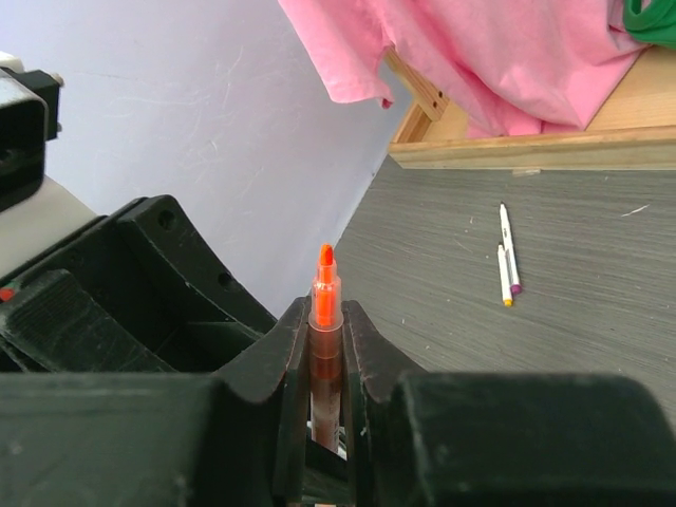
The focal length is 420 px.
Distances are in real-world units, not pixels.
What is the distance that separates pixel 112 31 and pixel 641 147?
25.36 inches

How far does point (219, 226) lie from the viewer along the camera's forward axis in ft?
2.234

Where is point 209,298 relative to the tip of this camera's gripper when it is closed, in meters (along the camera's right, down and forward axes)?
(-0.043, -0.003, 0.003)

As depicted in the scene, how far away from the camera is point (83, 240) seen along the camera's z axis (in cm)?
13.9

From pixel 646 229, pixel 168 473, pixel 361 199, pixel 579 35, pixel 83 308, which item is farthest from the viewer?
pixel 361 199

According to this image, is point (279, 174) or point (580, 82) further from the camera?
point (279, 174)

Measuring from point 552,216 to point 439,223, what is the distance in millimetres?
156

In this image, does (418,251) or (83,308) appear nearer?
(83,308)

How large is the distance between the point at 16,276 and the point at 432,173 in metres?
0.610

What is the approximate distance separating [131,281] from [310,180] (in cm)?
61.8

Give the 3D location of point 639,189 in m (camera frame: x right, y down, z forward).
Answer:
(0.324, -0.073, 0.433)

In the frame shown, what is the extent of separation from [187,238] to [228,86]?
1.824ft

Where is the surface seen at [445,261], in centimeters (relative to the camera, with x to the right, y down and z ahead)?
(15.3, 0.4, 56.3)

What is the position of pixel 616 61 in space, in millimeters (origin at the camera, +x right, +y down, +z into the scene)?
(342, -237, 494)

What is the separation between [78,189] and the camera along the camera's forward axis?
0.565 m

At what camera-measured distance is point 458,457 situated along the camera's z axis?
30 mm

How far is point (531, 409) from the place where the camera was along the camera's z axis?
3.2 centimetres

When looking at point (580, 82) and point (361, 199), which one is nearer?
point (580, 82)

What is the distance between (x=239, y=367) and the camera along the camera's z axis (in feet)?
0.279

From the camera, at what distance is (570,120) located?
0.489m

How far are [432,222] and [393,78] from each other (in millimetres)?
345

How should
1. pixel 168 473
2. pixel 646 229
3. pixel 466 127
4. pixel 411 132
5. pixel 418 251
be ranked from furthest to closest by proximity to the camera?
pixel 411 132, pixel 466 127, pixel 418 251, pixel 646 229, pixel 168 473

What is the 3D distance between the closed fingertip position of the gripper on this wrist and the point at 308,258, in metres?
0.641

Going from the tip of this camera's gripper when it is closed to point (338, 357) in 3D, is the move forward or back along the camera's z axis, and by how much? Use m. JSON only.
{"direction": "back", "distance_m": 0.035}

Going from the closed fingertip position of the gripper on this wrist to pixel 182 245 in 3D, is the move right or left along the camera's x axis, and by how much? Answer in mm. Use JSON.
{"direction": "left", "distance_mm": 54}

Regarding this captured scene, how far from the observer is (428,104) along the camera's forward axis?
0.688 m

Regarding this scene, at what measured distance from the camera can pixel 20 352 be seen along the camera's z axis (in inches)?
4.43
